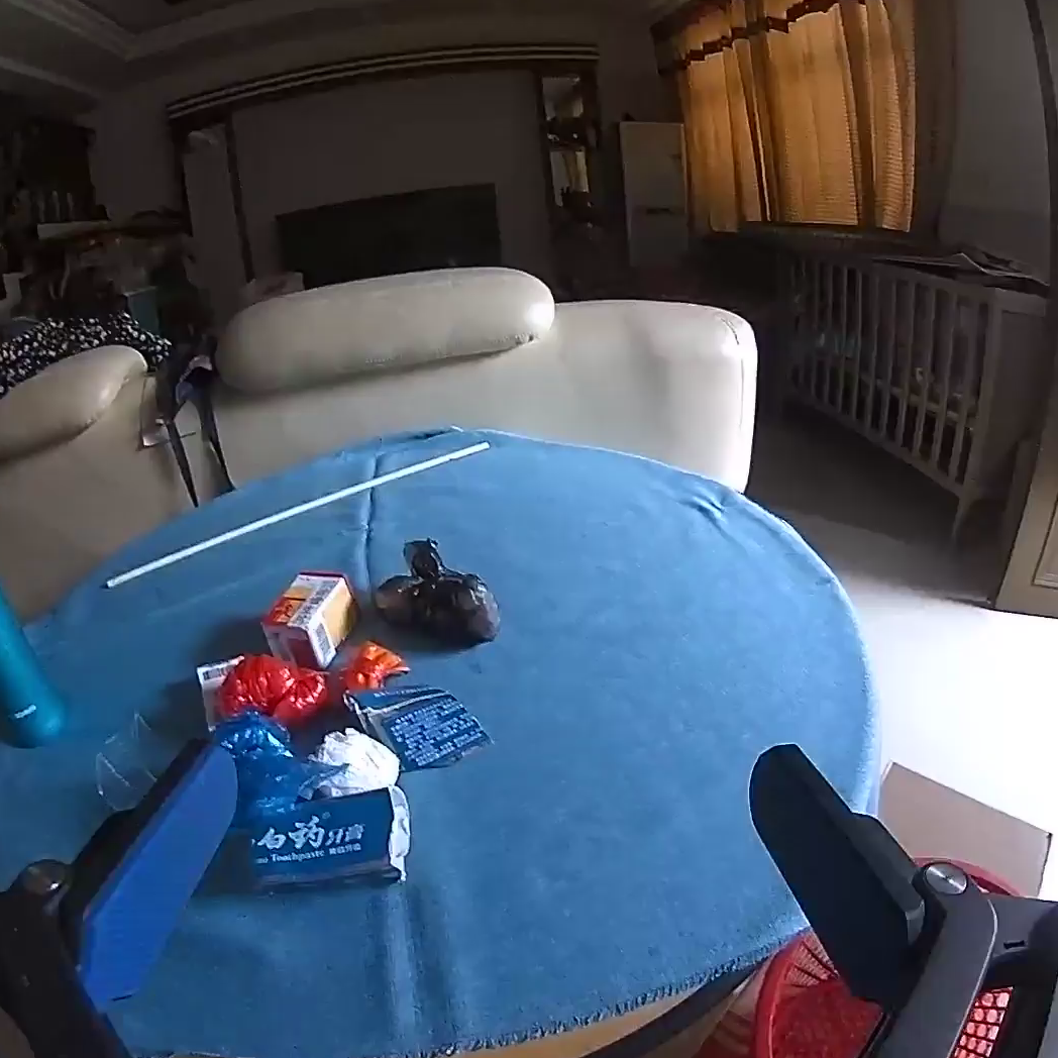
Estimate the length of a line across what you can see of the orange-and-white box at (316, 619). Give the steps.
Actual size ≈ 6.6 cm
Opposite edges: (280, 596), (344, 637)
Size in pixels = √((344 - 280)² + (637 - 596)²) = 76 px
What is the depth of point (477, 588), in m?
0.49
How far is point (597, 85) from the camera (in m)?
3.73
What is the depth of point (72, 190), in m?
3.28
